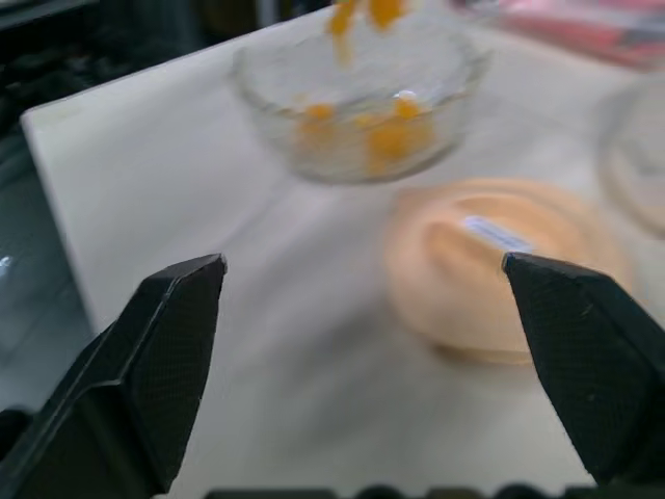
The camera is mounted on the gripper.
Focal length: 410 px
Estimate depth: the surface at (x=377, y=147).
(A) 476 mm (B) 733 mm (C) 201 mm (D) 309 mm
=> D
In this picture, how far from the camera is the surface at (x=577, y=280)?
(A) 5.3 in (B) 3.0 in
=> B
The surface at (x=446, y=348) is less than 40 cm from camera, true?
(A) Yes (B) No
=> A
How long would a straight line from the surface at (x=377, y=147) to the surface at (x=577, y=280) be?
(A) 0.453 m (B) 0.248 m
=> B
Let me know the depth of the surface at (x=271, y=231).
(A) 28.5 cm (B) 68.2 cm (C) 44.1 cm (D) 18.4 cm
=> A
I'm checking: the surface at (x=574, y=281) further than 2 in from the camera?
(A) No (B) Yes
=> B
